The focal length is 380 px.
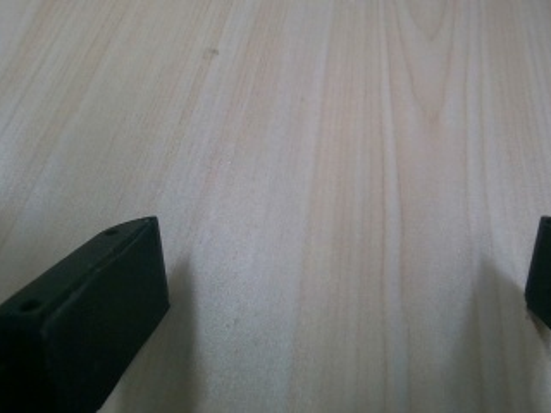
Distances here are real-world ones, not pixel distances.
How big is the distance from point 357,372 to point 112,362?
54mm

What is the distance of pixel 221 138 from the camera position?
0.122 m

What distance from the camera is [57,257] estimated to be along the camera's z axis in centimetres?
10.7

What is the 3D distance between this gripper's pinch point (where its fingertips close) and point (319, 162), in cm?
2.2

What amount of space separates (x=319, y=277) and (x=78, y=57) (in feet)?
0.393

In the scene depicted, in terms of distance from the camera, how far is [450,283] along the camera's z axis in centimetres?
9.6

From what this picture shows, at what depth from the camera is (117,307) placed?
68 mm

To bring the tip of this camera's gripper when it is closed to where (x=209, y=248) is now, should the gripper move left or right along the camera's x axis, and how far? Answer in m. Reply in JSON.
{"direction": "left", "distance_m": 0.038}

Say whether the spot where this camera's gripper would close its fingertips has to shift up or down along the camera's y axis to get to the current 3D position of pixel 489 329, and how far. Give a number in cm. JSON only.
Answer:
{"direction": "down", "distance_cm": 2.4}

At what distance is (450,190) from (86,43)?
141 mm

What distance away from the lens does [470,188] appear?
10.8cm

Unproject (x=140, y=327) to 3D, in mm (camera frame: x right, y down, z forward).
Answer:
(-26, 24, 75)

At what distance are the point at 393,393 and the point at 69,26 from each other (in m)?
0.169

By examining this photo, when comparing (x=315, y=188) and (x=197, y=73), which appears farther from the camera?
(x=197, y=73)

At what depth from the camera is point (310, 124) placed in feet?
0.402

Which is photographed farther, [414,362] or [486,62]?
[486,62]

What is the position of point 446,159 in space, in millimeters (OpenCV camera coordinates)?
(54, -15, 113)

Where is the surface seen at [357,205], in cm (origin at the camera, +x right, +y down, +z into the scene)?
(2.4, 0.0, 10.8)

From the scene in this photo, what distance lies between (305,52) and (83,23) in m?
0.088

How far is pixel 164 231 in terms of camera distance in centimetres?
10.8

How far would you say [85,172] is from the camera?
12.0 cm

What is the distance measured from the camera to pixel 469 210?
0.104 m

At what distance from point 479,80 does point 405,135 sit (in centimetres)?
3.9

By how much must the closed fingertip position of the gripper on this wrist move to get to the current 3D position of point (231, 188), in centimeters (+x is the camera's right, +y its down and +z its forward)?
(-3.3, -1.3, 0.1)

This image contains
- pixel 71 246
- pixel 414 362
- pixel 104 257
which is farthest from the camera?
pixel 71 246

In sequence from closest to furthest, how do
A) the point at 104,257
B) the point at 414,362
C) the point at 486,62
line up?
the point at 104,257, the point at 414,362, the point at 486,62
